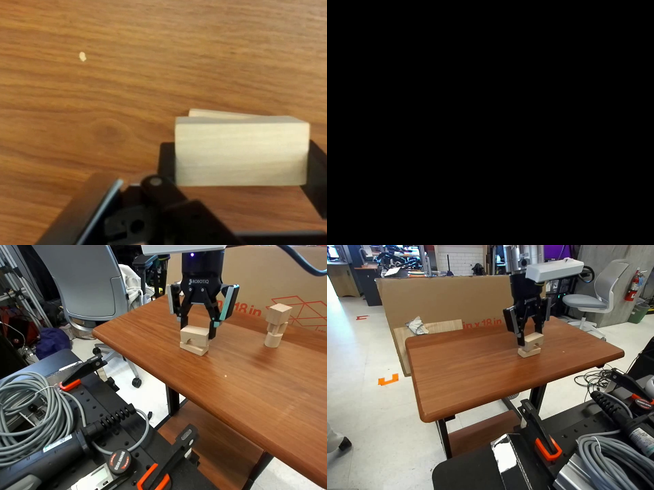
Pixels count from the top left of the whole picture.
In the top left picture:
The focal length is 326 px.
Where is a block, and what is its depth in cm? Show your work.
Location: (242, 154)
Endpoints: (174, 147), (308, 147)
Span in pixels = 308 - 174 = 134 px
Real span ~ 6.1 cm
Depth = focal length * real span / span in pixels = 326 * 6.1 / 134 = 14.8 cm
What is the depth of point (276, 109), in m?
0.196
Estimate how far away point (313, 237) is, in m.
0.095
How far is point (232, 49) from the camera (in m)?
0.194
